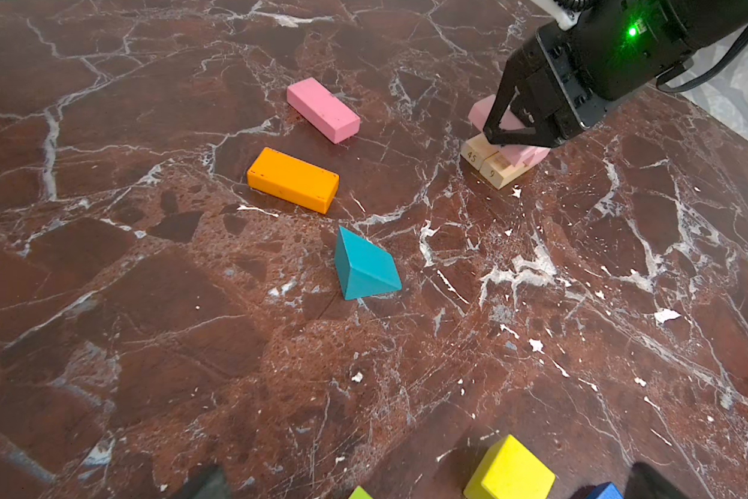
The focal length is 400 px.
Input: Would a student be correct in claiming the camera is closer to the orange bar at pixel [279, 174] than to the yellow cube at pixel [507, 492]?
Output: No
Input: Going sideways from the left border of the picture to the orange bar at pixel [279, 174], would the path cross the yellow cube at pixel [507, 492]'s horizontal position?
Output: No
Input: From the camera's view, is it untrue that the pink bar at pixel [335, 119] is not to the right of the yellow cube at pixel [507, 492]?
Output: No
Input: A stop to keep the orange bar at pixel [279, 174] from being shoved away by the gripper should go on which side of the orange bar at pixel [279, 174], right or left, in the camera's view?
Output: Left
